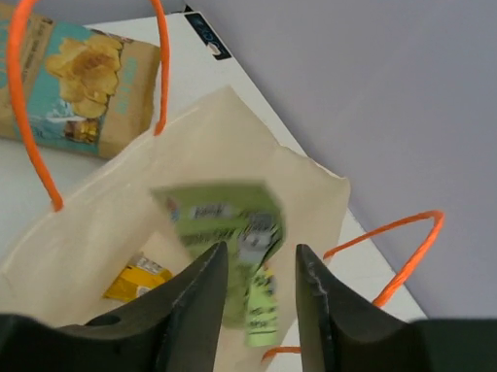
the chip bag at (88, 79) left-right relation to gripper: left
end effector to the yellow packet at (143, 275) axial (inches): 5
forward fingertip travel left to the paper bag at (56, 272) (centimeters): 3
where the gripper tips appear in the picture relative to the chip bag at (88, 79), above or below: below
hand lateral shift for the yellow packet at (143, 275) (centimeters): 14 to the left
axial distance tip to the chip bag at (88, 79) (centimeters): 32
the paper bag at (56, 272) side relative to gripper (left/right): left
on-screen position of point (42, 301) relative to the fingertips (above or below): below
